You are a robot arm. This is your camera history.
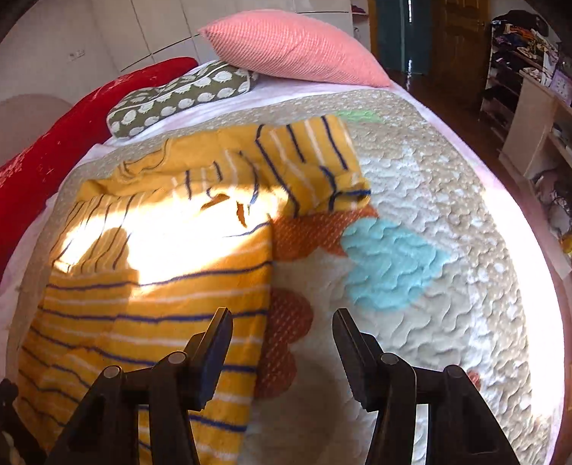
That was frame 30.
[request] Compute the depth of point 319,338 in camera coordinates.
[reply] ~16.6 cm
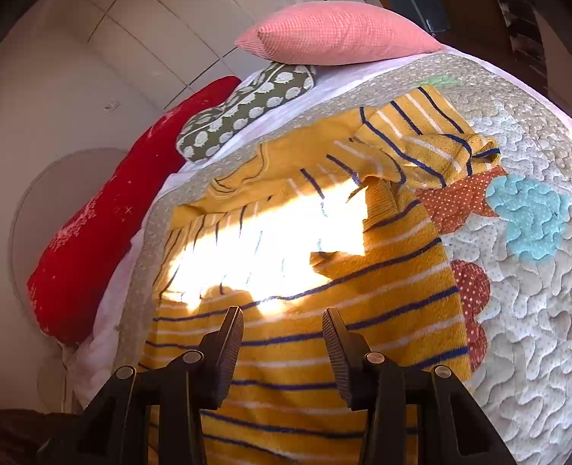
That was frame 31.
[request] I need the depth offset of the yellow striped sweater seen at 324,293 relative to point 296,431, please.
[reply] ~6.4 cm
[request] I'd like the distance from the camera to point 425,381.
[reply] ~5.7 cm
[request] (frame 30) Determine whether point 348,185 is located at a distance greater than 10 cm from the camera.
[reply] yes
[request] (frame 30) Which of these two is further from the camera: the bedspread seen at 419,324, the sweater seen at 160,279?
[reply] the sweater
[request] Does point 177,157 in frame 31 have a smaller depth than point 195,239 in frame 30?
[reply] no
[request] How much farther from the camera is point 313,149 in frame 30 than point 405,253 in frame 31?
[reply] 8.0 cm
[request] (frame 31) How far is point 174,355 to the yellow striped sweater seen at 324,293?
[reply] ~21.1 cm
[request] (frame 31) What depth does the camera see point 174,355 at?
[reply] ~24.5 cm
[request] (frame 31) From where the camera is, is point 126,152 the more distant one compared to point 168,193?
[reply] yes
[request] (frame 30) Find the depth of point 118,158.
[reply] ~41.6 cm
